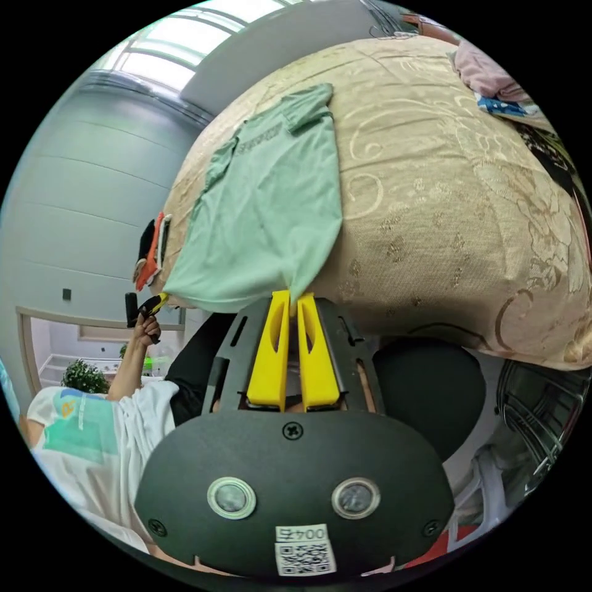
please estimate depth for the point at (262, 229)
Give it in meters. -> About 0.283 meters.
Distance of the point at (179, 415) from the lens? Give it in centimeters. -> About 23.2 centimeters.
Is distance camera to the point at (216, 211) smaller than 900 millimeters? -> Yes.
